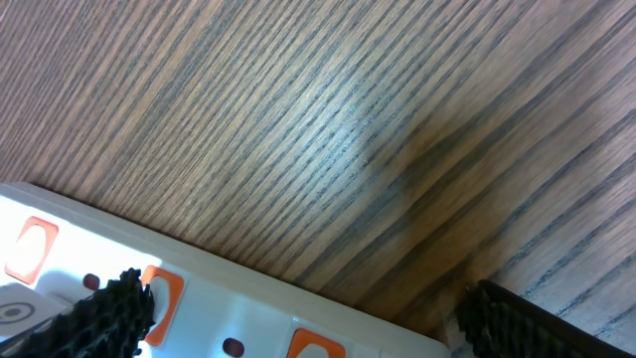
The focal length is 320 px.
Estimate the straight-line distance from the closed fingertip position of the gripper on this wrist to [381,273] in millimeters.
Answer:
24

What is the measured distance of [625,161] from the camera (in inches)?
3.33

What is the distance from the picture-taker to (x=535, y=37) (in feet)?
0.288

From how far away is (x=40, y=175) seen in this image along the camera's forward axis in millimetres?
140

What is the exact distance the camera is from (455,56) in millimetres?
93

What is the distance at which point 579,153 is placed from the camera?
3.43 inches

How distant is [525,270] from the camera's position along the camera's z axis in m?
0.093

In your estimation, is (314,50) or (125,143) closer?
(314,50)

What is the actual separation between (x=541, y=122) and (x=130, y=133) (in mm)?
140

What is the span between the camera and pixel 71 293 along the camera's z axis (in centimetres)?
10.5

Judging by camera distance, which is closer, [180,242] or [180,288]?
[180,288]

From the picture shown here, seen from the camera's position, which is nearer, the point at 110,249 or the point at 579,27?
the point at 579,27

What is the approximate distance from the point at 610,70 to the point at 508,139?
29 mm

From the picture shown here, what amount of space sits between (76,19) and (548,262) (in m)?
0.188

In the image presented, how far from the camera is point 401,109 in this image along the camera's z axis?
98 millimetres

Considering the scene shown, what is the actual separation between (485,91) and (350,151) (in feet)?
0.140

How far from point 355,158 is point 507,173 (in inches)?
1.74

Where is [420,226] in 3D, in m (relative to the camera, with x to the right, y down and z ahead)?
(0.033, 0.015, 0.100)

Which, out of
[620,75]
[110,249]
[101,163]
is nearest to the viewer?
[620,75]

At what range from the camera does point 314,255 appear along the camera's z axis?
110mm

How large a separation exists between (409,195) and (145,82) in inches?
4.14

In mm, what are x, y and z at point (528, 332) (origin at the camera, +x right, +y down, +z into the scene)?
(47, 34, 71)

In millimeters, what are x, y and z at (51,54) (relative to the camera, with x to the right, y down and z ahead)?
(-110, -51, 133)

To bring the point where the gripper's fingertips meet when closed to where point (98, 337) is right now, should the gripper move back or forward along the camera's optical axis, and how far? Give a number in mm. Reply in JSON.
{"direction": "back", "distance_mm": 23}

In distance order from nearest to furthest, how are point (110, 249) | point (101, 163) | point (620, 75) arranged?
point (620, 75) < point (110, 249) < point (101, 163)

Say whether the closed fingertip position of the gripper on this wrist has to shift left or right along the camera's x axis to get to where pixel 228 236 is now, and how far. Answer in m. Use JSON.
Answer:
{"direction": "left", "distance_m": 0.032}

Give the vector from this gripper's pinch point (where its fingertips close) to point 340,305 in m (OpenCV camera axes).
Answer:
(0.008, 0.007, 0.010)
